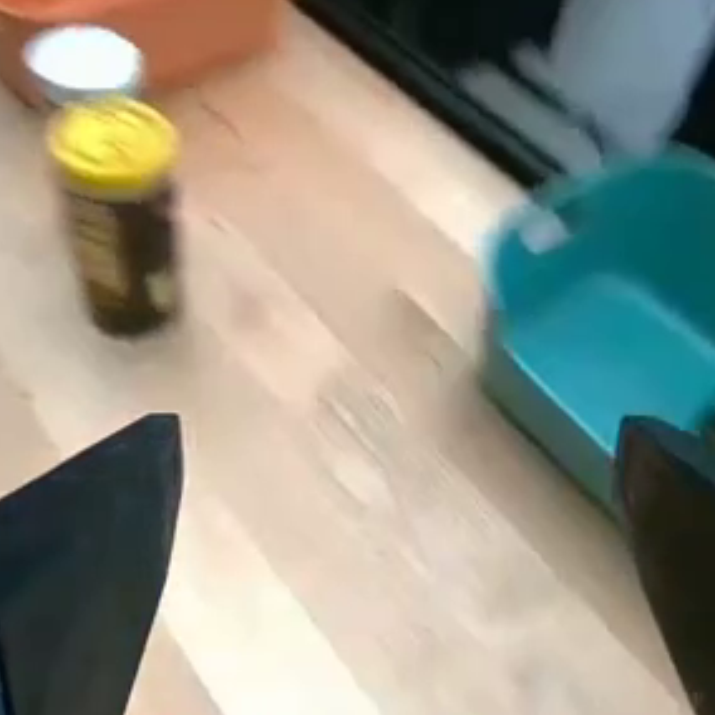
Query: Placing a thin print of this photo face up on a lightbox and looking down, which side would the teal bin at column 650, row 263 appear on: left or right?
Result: Right
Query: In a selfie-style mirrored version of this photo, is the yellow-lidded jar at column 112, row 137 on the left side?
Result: No
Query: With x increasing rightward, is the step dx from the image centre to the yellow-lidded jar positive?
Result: No
